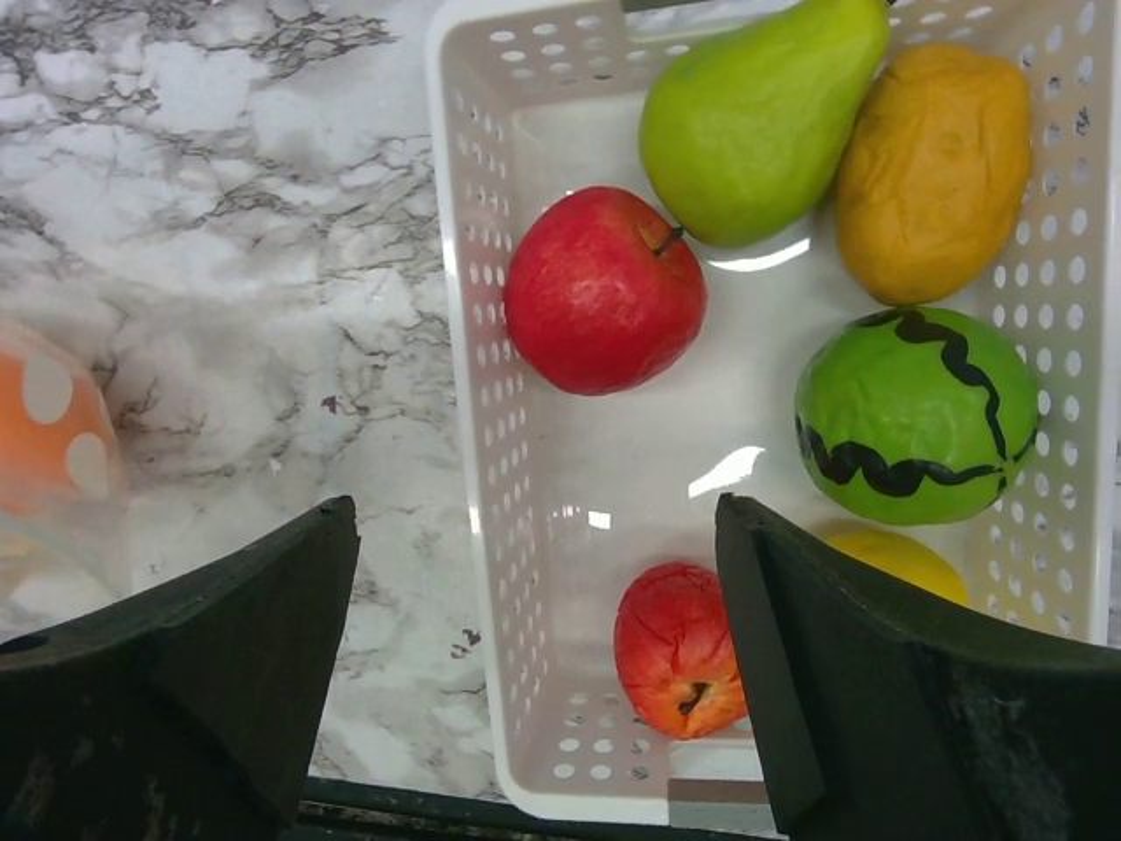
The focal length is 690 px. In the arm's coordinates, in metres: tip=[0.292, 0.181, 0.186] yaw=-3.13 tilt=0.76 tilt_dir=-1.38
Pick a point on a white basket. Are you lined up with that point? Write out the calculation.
White basket: at (592, 489)
Spot straight below the gripper: (615, 423)
Error right in the picture ≈ -0.010 m
Error up in the picture ≈ -0.031 m
Picture right, in the arm's axes = (cos(yaw), sin(yaw)) = (cos(-3.13), sin(-3.13)) = (-1.000, -0.012)
Picture up, in the arm's axes = (-sin(yaw), cos(yaw)) = (0.012, -1.000)
Move = error right × picture right + error up × picture up = -0.010 × (-1.000, -0.012) + (-0.031) × (0.012, -1.000) = (0.010, 0.031) m
New position = tip + move = (0.292, 0.181) + (0.010, 0.031) = (0.302, 0.212) m
Length of the move = √(0.010² + 0.031²) = 0.033 m
Lined up (within 0.02 m)? 0.033 ≥ 0.02, so no
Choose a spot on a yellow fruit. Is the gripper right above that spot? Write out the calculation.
Yellow fruit: at (936, 165)
Spot straight below the gripper: (615, 423)
Error right in the picture ≈ 0.113 m
Error up in the picture ≈ 0.094 m
Picture right, in the arm's axes = (cos(yaw), sin(yaw)) = (cos(-3.13), sin(-3.13)) = (-1.000, -0.012)
Picture up, in the arm's axes = (-sin(yaw), cos(yaw)) = (0.012, -1.000)
Move = error right × picture right + error up × picture up = 0.113 × (-1.000, -0.012) + 0.094 × (0.012, -1.000) = (-0.112, -0.095) m
New position = tip + move = (0.292, 0.181) + (-0.112, -0.095) = (0.180, 0.086) m
Length of the move = √((-0.112)² + (-0.095)²) = 0.147 m
Lined up (within 0.02 m)? 0.147 ≥ 0.02, so no
